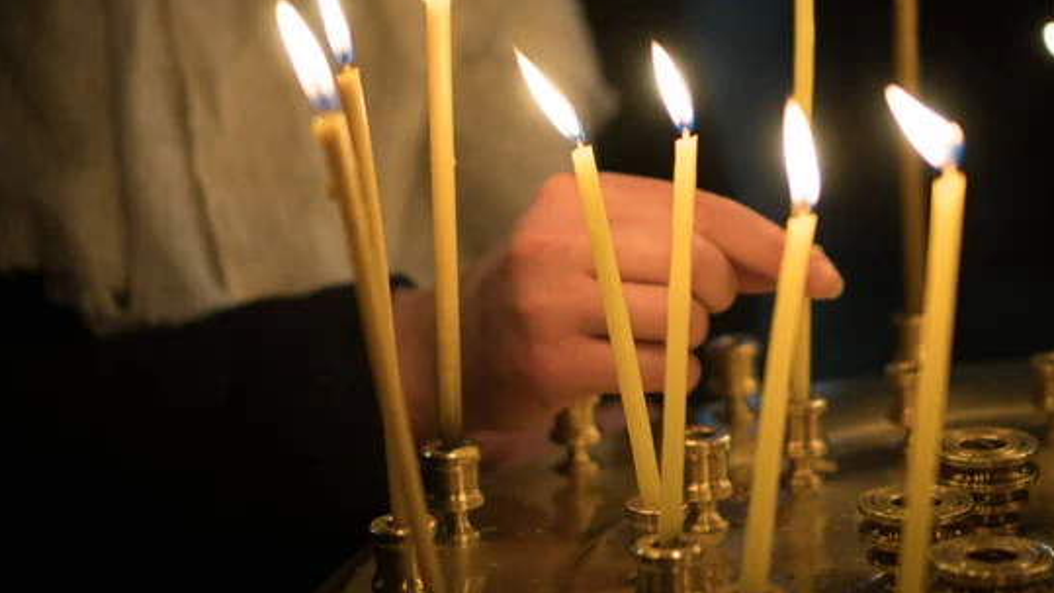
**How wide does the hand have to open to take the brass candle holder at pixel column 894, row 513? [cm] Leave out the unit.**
3.7

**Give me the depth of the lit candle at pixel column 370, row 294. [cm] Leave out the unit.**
56.3

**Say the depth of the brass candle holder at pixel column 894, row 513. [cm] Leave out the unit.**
63.1

